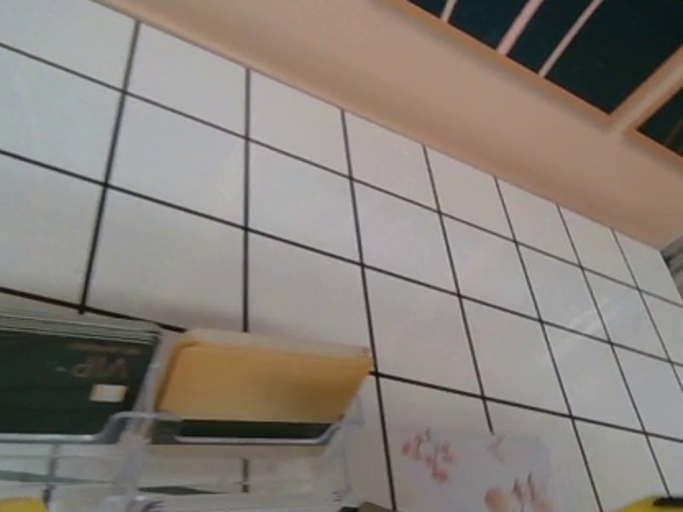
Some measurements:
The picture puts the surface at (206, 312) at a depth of 0.411 m.
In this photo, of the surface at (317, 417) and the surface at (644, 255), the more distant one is the surface at (644, 255).
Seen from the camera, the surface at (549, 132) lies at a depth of 0.721 m.
